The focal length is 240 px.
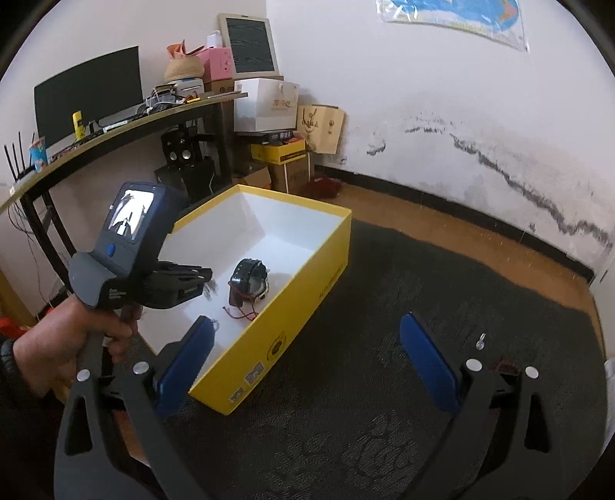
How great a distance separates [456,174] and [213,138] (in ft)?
4.608

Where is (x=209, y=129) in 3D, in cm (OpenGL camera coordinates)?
(-63.6, 78.0, -127.0)

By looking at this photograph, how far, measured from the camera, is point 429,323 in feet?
1.008

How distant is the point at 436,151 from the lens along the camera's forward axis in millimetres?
1224

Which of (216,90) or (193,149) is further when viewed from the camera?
(216,90)

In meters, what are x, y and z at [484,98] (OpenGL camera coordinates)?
(0.992, 0.867, -0.836)

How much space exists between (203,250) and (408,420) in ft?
1.394

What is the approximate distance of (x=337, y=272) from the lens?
37.2 cm

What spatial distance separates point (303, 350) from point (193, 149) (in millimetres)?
1121

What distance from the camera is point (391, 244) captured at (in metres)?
0.455

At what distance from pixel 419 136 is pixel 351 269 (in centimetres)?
127.8

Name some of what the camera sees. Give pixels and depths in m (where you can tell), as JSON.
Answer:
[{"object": "box", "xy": [297, 326], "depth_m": 0.295}, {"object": "desk", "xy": [116, 134]}, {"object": "dark carpet", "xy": [384, 289], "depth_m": 0.366}]

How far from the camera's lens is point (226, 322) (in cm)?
32.3

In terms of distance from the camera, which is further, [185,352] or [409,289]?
[409,289]

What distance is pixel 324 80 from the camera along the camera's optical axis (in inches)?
52.59

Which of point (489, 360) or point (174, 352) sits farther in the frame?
point (489, 360)

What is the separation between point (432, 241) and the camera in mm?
1175

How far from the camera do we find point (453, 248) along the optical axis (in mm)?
1121
